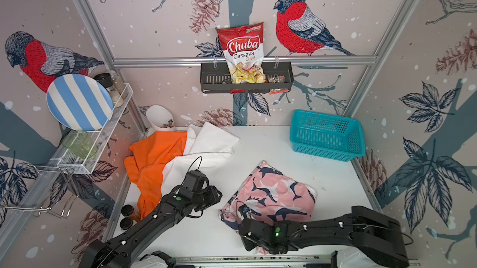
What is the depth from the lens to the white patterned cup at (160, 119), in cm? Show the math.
Edge pixels: (153, 127), (168, 111)
Real span ~ 12.1 cm
Apparent span = sqrt((168 - 153)**2 + (127 - 111)**2) = 22 px
Focal length ~ 210 px
Depth = focal length * real span / apparent span = 210 * 12.1 / 22 = 115.5 cm
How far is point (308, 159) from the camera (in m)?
1.089
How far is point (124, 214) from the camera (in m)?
0.817
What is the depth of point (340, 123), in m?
1.156
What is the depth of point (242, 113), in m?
1.225
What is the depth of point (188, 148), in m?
1.087
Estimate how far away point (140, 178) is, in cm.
96.9
